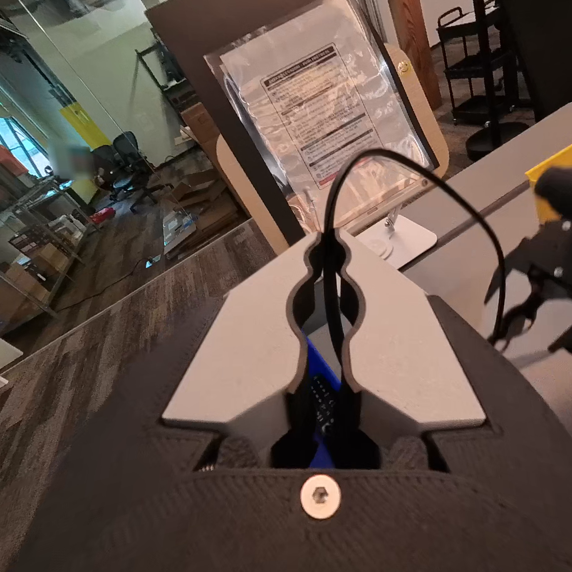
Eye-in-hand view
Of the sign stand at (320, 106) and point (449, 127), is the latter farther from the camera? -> Yep
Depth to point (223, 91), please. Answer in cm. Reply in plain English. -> 47.9 cm, roughly.
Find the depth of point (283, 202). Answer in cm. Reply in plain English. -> Roughly 51.5 cm.
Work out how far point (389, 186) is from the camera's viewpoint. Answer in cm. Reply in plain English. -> 52.0 cm or so.
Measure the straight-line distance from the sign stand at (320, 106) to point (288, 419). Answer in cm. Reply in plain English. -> The distance is about 51.3 cm.
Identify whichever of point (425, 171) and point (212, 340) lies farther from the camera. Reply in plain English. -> Point (425, 171) sits farther back.
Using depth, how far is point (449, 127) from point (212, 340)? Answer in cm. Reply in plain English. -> I get 304.3 cm.
